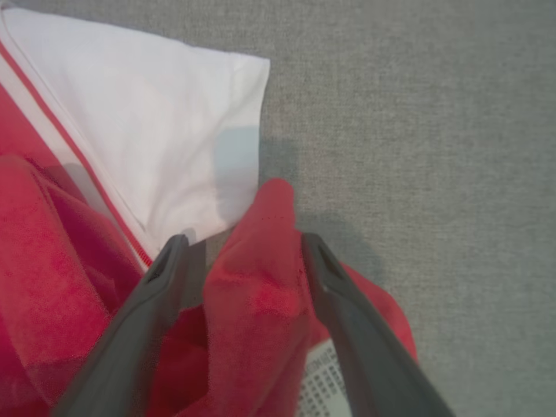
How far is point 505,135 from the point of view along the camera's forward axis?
13.8cm

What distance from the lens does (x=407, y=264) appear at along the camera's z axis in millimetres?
134

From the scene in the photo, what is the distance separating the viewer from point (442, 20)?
13.9cm

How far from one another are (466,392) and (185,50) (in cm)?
20.2

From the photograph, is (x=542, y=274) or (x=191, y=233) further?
(x=542, y=274)

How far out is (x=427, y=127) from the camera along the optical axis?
0.14 m

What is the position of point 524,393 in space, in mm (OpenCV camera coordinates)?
(116, 87, 141)

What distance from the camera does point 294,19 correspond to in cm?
13.3

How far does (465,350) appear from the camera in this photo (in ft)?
0.45

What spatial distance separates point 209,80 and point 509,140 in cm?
13.9

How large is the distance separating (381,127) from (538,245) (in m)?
0.09

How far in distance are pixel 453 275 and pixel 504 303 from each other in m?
0.03

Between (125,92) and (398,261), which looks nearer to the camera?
(125,92)

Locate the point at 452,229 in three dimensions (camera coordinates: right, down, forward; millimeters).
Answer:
(77, 9, 136)

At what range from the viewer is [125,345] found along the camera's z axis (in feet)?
0.20

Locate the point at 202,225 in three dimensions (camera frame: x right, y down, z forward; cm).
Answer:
(-3.2, 0.7, 12.1)

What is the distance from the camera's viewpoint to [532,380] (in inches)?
5.56

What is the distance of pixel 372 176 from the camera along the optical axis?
0.436ft

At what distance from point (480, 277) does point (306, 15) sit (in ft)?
0.47

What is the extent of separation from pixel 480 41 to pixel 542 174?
6.8 cm

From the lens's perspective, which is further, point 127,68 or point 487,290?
point 487,290
